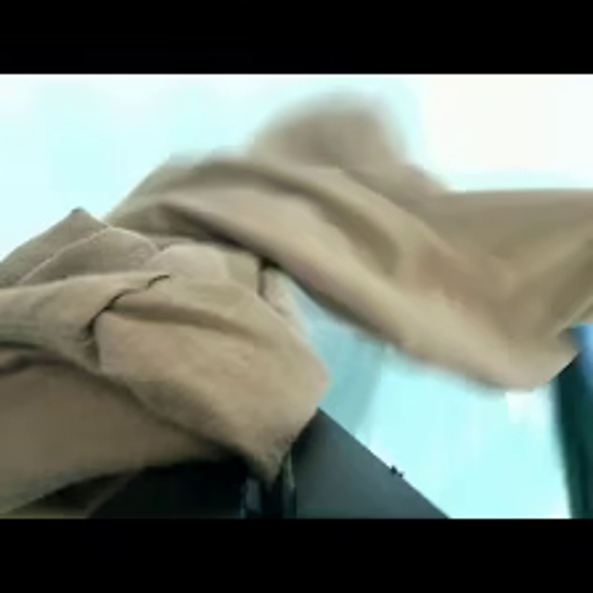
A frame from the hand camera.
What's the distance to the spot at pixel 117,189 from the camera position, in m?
About 0.353m.
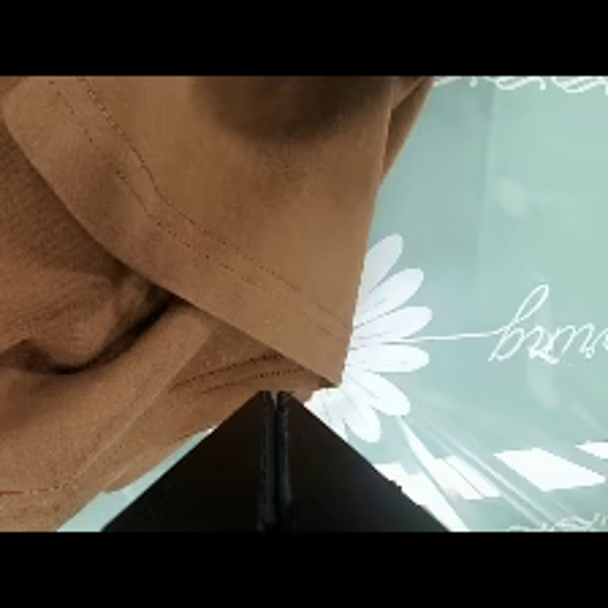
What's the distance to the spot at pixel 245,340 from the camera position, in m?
About 0.266m.
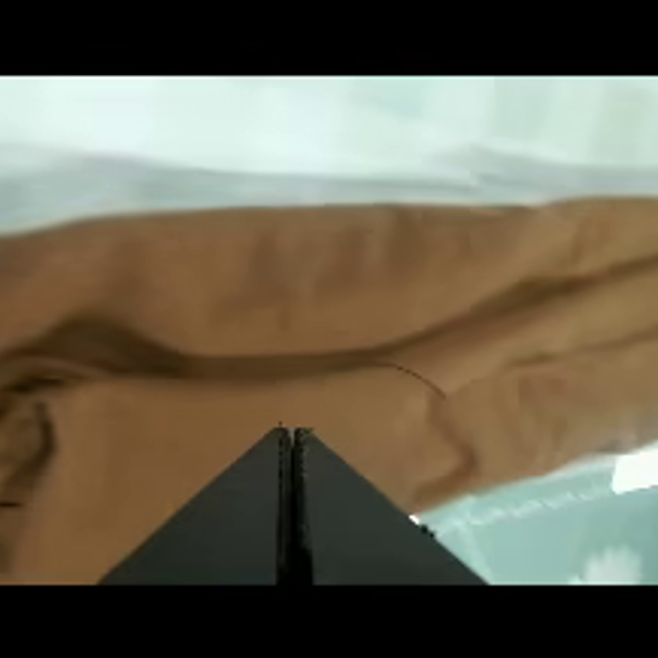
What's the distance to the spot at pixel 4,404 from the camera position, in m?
About 0.256m.
